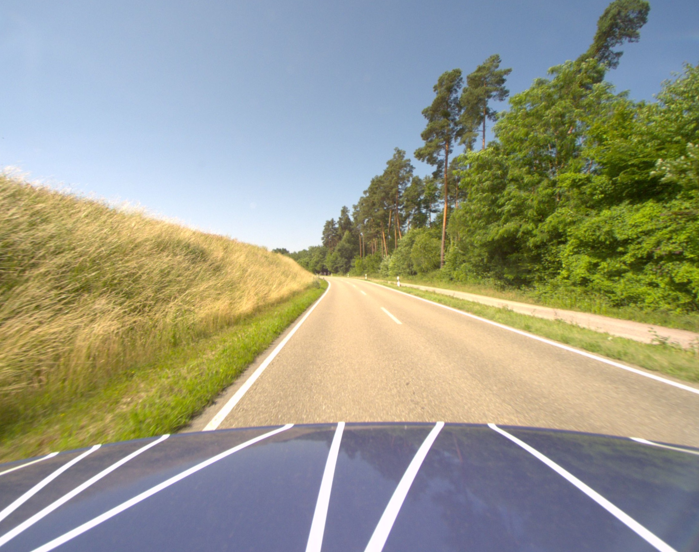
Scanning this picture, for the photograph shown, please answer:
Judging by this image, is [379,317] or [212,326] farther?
[379,317]

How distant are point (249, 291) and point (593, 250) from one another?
15.9 metres

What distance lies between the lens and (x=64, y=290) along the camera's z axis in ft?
19.8

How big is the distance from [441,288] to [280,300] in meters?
20.8

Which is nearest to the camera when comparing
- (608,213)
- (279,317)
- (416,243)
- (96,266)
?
(96,266)

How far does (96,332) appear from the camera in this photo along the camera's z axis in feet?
16.7

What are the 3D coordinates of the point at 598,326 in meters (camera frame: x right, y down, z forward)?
(8.50, 1.73, 10.27)

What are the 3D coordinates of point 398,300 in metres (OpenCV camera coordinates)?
(2.80, 1.41, 16.94)

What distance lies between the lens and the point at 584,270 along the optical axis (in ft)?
43.3

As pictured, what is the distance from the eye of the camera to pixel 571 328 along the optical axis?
10.1 meters

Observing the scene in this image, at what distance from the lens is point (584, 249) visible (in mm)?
13849

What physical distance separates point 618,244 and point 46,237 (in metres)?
18.9

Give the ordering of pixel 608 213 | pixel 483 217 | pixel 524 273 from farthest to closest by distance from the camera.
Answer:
pixel 483 217 → pixel 524 273 → pixel 608 213

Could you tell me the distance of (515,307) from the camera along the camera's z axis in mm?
15813

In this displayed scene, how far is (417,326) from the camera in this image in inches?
349

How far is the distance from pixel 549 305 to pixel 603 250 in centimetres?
325

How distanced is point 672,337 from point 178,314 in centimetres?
1367

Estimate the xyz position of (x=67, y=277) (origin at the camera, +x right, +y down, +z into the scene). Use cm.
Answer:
(-645, 4, 648)

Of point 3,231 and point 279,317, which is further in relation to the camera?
point 279,317

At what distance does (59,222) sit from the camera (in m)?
7.18

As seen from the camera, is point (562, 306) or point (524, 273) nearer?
point (562, 306)

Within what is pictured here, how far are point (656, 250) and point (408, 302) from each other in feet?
31.6

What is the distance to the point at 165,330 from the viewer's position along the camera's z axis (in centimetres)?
621
